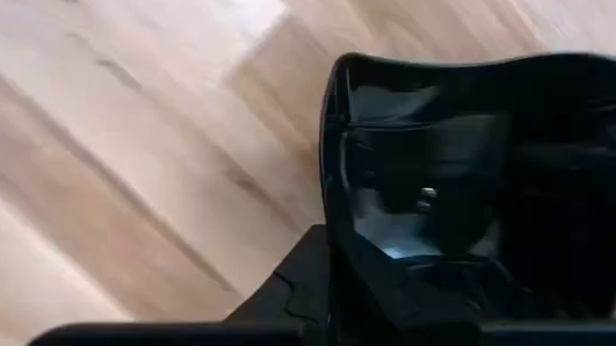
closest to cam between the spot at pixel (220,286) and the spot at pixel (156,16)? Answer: The spot at pixel (156,16)
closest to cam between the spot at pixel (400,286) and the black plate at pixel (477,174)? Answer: The spot at pixel (400,286)
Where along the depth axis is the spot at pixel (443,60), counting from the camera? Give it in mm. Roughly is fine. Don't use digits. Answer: One hundred thirty-four millimetres
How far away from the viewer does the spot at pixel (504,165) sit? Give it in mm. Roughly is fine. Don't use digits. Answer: One hundred forty-six millimetres
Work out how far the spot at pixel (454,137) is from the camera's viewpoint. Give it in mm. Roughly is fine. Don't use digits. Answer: One hundred forty-two millimetres
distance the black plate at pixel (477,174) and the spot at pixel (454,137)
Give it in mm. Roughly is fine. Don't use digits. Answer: Eighteen millimetres
